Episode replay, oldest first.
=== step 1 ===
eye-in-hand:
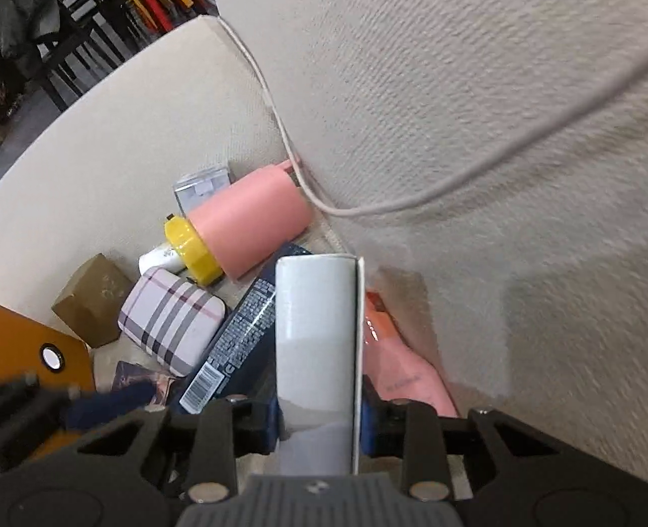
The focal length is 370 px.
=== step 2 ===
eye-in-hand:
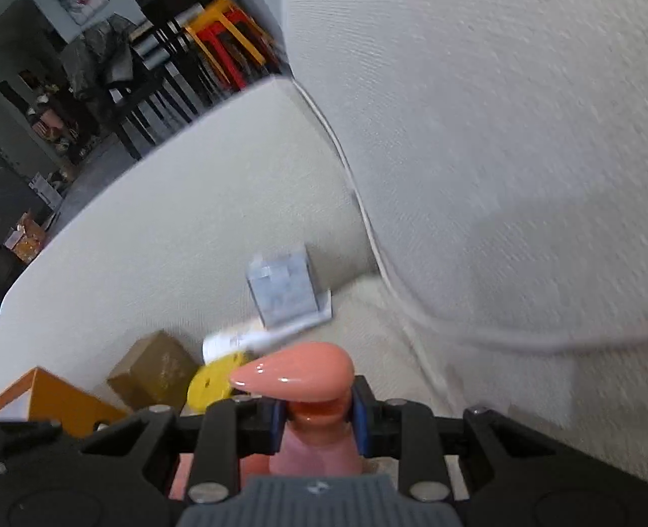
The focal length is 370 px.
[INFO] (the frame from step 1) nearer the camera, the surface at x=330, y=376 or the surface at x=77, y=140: surface at x=330, y=376
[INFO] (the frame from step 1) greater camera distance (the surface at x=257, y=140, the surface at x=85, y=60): surface at x=85, y=60
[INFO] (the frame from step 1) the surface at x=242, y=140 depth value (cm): 27.1
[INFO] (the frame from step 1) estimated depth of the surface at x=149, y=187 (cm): 27.1
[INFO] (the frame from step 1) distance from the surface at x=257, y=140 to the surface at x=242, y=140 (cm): 1.1
